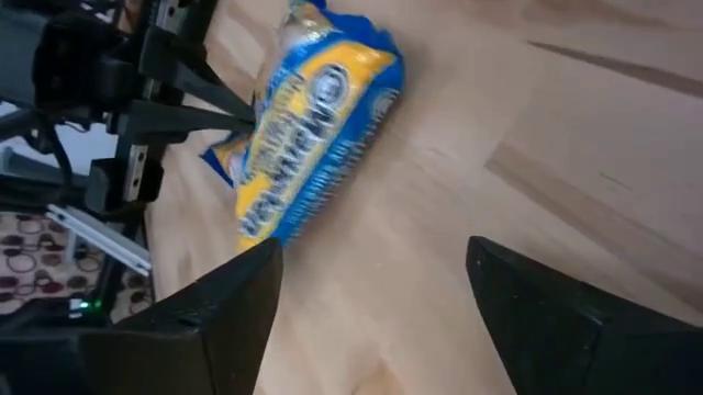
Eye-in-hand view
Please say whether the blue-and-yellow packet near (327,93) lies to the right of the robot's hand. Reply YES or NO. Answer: NO.
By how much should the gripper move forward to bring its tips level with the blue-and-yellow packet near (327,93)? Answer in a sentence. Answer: Counting only the direction the gripper points, the blue-and-yellow packet near (327,93) is ahead of the jaw tips by 75 millimeters.
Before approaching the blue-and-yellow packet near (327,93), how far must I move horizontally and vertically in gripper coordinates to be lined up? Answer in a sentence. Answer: Aligning the claw with the blue-and-yellow packet near (327,93) in the gripper's own frame takes 21 millimeters to the left and 42 millimeters up.
